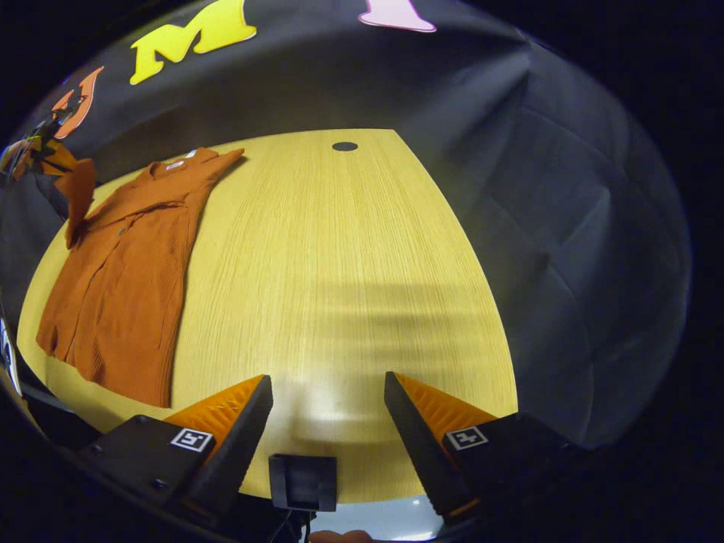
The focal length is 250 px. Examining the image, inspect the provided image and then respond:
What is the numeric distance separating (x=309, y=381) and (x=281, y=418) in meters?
0.046

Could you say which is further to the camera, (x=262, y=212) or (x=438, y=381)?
(x=262, y=212)

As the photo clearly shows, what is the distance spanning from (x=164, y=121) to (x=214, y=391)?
0.705 meters

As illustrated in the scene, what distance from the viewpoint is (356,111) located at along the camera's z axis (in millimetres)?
484

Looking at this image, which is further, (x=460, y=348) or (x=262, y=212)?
(x=262, y=212)

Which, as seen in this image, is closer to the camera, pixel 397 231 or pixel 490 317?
pixel 490 317

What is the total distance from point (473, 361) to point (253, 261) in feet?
0.895

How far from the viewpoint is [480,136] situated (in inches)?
21.02

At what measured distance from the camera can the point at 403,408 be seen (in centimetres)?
10.8

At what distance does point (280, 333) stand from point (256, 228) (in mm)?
173

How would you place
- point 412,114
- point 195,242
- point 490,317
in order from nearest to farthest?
point 490,317, point 195,242, point 412,114

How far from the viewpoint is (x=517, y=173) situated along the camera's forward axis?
520 mm

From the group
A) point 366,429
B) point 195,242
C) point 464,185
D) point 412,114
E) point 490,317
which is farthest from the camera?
point 464,185

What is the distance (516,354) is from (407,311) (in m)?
0.640

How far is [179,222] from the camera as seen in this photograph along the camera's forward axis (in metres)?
0.293

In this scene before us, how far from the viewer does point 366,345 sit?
8.41 inches

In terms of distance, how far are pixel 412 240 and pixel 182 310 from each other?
11.62 inches

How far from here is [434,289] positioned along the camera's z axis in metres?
0.257

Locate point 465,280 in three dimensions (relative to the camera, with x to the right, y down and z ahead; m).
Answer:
(0.122, 0.012, 0.266)

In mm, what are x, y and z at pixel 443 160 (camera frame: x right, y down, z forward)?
(254, -373, 629)

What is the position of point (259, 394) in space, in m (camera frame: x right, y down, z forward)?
(-0.055, 0.078, 0.111)

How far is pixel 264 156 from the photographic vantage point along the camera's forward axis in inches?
17.34

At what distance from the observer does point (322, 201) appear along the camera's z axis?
1.113 ft
